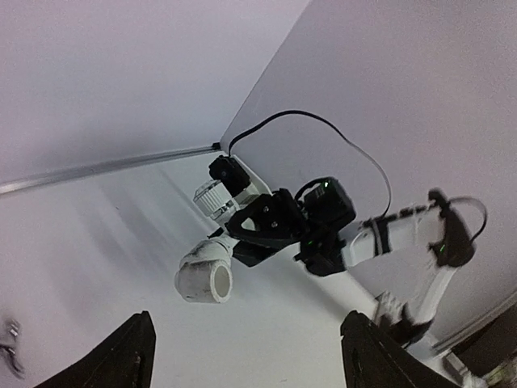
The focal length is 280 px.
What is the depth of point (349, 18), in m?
0.645
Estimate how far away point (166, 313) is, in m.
0.402
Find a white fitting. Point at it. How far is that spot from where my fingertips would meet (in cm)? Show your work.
Where the fingertips would meet: at (252, 328), depth ≈ 9.4 cm
White fitting: at (203, 279), depth ≈ 19.1 cm
Forward = object depth − fingertip depth = 19.1 − 9.4 = 9.7 cm
Right of the fingertips ≈ -3.5 cm
Down from the fingertips ≈ 1.4 cm
Total distance = √(forward² + right² + down²) = √(9.7² + (-3.5)² + 1.4²) = 10.4 cm
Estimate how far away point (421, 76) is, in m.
0.584
